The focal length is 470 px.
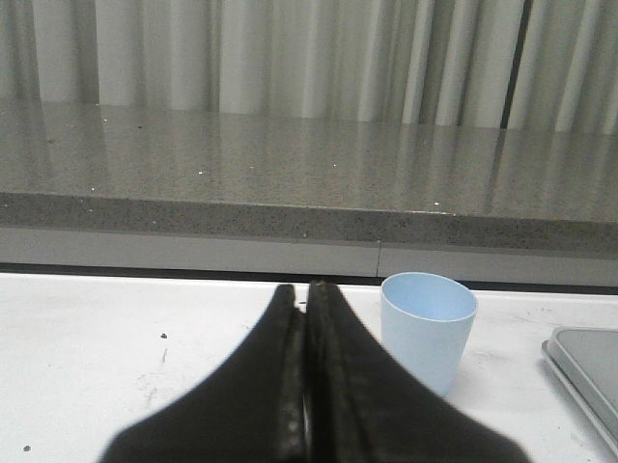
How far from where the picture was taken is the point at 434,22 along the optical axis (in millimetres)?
1024

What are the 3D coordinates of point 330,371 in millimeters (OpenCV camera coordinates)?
(3, 27, 79)

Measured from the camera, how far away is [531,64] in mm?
1097

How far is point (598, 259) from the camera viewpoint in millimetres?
561

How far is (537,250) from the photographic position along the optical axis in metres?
0.548

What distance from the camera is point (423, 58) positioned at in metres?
1.016

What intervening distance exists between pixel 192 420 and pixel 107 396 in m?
0.356

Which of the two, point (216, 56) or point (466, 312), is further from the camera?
point (216, 56)

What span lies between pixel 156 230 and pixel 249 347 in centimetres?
47.4

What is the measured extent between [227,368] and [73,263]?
53.9 cm

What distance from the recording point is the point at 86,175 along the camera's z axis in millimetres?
584

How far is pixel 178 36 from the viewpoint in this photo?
100.9 centimetres

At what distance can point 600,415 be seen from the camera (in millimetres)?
346

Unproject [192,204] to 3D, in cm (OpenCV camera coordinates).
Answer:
(-12.9, -0.6, 52.2)

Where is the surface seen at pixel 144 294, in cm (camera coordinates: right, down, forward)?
(-17.8, 9.1, 51.3)

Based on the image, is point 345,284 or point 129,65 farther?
point 129,65

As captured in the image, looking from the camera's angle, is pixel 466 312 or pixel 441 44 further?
pixel 441 44

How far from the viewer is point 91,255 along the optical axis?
1.792ft

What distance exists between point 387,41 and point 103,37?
601 millimetres

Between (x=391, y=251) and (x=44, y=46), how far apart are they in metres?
0.897

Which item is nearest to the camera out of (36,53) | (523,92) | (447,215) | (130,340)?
(130,340)

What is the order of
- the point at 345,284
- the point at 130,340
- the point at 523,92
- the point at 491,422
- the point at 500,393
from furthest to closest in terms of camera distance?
the point at 523,92, the point at 345,284, the point at 130,340, the point at 500,393, the point at 491,422

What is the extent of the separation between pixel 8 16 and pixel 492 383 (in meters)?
1.130
